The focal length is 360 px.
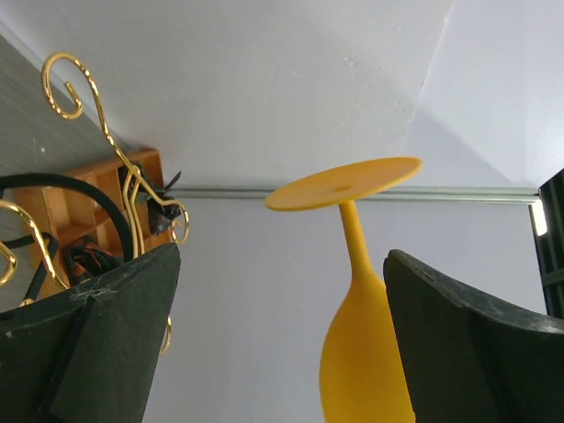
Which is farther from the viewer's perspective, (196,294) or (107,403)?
(196,294)

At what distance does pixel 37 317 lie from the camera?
7.5 centimetres

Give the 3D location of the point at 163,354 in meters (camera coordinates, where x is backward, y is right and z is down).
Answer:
(-0.855, -0.283, 0.341)

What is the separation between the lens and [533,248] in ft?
2.751

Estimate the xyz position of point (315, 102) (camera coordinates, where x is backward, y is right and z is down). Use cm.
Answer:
(-61.4, 5.7, -18.7)

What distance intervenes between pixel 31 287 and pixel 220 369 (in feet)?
2.061

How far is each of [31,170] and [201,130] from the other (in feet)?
0.990

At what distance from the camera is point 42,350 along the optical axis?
0.067 meters

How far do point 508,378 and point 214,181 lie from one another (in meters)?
0.905

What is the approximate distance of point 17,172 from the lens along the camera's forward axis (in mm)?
501

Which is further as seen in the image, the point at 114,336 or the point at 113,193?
the point at 113,193

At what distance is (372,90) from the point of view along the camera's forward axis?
0.575 metres

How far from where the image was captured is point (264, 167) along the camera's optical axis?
2.779 feet

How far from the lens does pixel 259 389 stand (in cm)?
80.5

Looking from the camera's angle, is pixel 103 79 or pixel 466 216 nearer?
pixel 103 79

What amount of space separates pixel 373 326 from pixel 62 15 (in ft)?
1.794

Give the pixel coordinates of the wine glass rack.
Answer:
(126, 161)

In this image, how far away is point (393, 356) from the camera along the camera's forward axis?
0.180m
